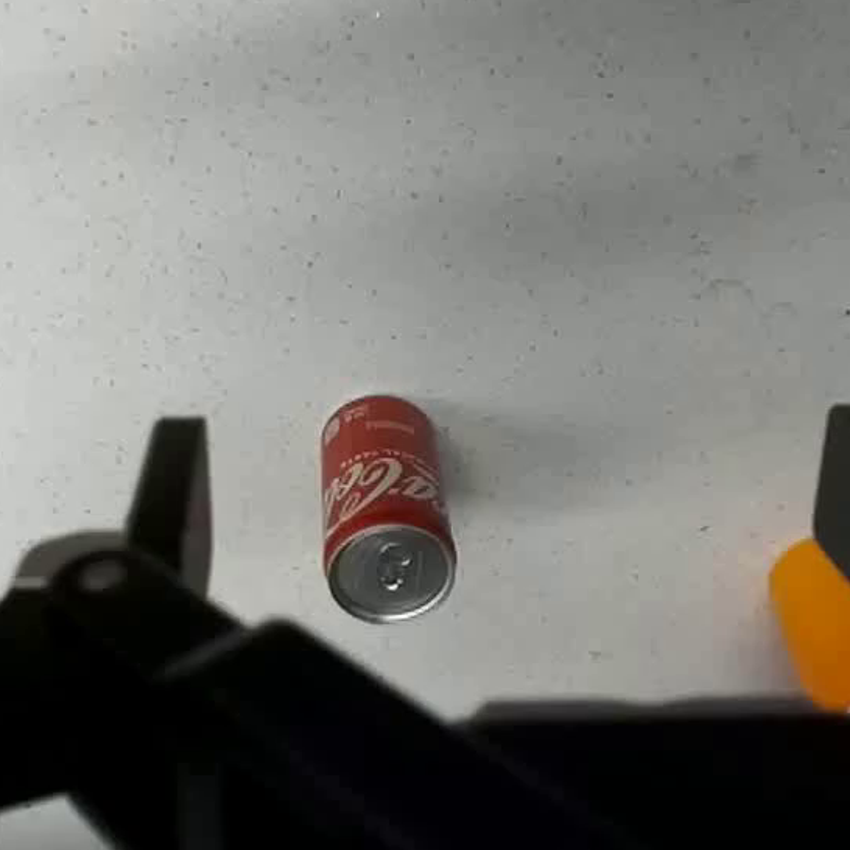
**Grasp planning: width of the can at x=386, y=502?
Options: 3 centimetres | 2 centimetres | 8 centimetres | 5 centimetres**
5 centimetres

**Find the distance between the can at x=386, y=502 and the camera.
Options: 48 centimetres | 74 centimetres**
48 centimetres

